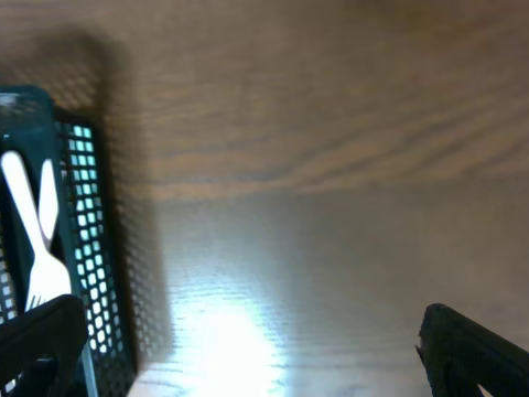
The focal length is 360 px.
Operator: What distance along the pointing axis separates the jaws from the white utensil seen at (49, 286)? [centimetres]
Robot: Measured along the approach axis, the fingertips are short of the white utensil seen at (49, 286) by 19.7 cm.
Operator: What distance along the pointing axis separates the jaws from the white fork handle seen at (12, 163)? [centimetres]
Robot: Measured along the approach axis, the fingertips are short of the white fork handle seen at (12, 163) by 24.7 cm.
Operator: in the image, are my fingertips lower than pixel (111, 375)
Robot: No.
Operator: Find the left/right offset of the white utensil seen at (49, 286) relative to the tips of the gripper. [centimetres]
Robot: To line the gripper up with the white utensil seen at (49, 286), it needs to move 19.2 cm left.
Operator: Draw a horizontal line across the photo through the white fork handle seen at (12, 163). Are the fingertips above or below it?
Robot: The fingertips appear below the white fork handle seen at (12, 163) in the photo.
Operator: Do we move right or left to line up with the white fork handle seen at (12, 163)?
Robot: Relative to my fingers, the white fork handle seen at (12, 163) is on my left.
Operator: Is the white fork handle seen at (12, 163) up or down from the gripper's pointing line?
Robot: To aim directly at the white fork handle seen at (12, 163), the end effector must shift, in its own frame, down.
